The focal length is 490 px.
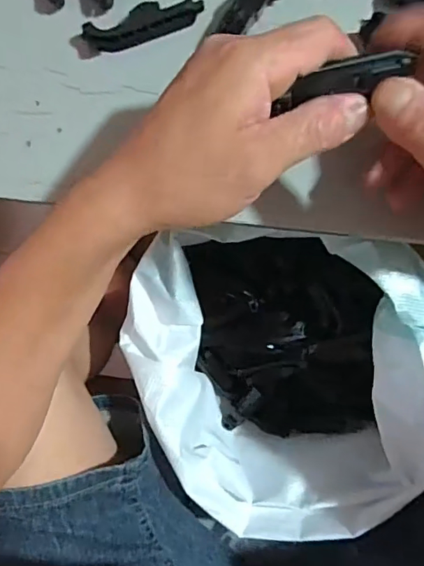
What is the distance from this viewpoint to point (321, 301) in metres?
0.509

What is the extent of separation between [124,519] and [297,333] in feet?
0.793

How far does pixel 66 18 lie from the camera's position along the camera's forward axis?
329 millimetres

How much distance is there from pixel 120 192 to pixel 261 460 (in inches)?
14.63

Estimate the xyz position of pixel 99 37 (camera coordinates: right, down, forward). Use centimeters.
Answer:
(-7.1, -15.1, 31.5)

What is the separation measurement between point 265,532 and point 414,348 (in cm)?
21.9

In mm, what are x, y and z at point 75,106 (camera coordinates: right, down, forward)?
(-92, -116, 330)

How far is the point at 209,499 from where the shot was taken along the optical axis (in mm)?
450

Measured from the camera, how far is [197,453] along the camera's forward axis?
1.492 ft

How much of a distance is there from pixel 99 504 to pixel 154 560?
0.274ft

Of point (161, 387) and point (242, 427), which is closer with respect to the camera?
point (161, 387)

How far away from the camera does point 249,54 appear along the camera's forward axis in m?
0.226

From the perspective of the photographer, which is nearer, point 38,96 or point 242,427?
point 38,96

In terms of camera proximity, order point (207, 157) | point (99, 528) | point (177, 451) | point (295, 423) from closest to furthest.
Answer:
point (207, 157) → point (99, 528) → point (177, 451) → point (295, 423)

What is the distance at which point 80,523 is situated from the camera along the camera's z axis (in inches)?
15.00

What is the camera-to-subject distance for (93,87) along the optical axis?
1.084ft

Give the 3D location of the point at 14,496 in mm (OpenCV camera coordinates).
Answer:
(-151, 163, 355)

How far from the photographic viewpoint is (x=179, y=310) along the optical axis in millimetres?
430

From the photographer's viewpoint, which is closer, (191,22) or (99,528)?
(191,22)

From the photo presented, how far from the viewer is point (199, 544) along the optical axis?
1.561 ft

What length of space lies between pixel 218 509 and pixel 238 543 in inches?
3.71

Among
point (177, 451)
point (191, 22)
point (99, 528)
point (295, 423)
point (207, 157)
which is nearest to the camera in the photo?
point (207, 157)

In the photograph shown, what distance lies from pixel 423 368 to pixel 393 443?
85 millimetres
